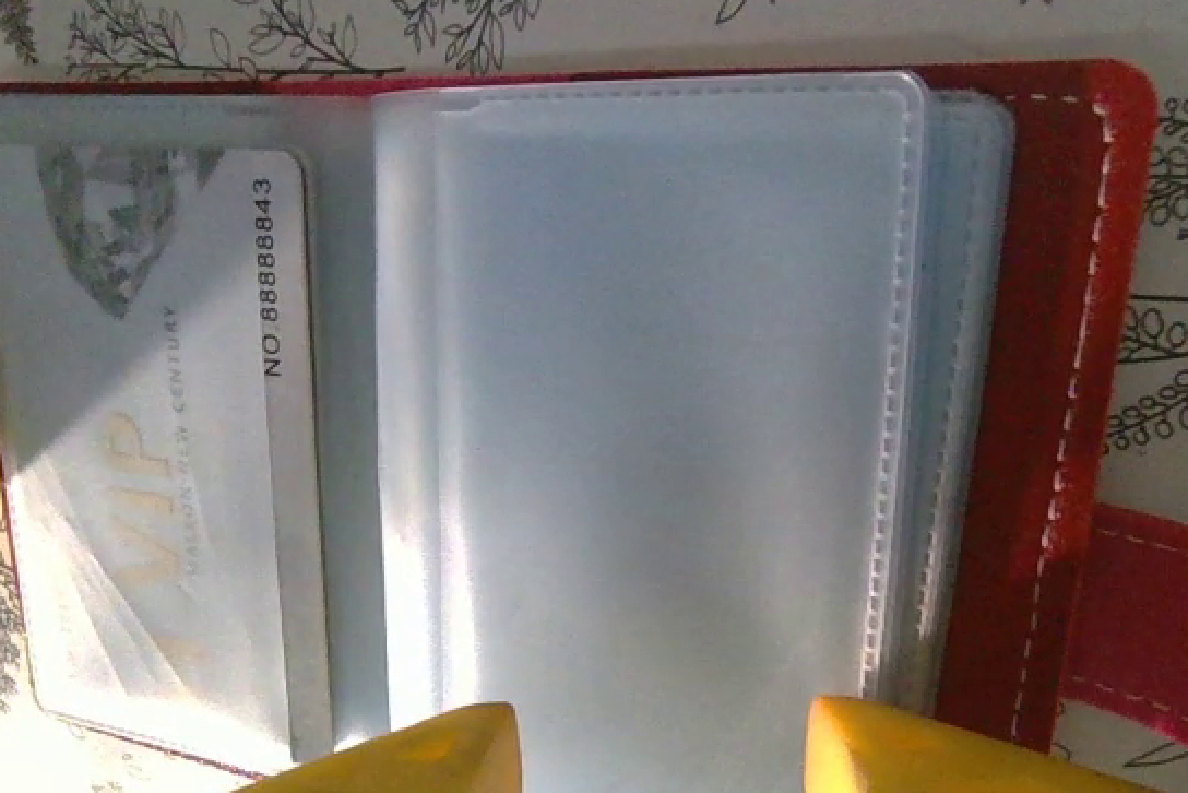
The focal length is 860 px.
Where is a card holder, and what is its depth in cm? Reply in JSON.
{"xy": [1042, 335], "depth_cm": 8.0}
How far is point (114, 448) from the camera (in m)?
0.122
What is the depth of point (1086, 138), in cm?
7.5
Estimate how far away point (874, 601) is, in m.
0.086
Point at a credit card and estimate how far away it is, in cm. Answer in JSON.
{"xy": [147, 444], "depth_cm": 12.0}
